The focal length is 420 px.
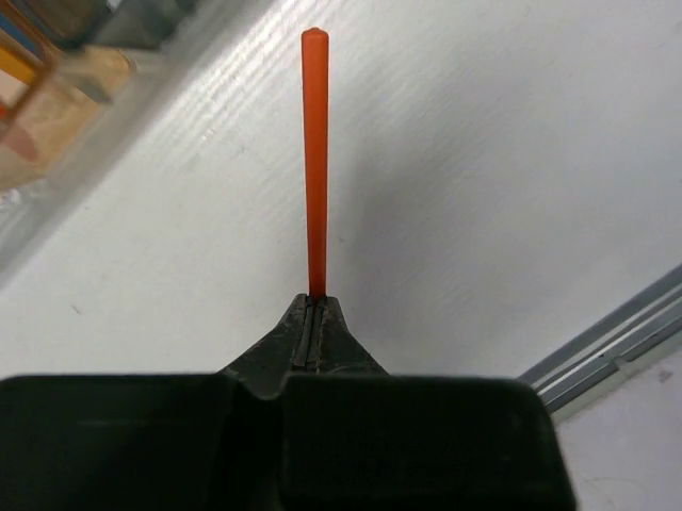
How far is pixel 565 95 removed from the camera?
0.182 m

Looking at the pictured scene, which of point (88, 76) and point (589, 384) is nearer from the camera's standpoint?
point (88, 76)

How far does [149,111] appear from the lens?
18.2 centimetres

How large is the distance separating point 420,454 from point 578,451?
290mm

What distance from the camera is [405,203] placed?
199 millimetres

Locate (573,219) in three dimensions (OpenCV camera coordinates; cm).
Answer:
(11.9, -2.0, 20.4)

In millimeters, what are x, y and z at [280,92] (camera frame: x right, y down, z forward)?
(-22, -72, 180)

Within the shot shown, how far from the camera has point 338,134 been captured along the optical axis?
18.7 centimetres

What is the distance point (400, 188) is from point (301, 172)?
47 mm

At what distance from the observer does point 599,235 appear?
0.681 ft

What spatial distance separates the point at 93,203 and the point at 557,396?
10.77 inches

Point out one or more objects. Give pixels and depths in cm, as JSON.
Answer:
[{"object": "handle", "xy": [314, 160], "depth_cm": 12.3}]

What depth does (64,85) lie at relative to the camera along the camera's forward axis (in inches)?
5.67

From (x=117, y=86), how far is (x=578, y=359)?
0.274 meters

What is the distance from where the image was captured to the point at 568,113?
18.5 cm

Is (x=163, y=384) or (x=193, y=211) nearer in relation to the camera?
(x=163, y=384)

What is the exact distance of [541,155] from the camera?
192 millimetres

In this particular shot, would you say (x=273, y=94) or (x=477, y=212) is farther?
(x=477, y=212)
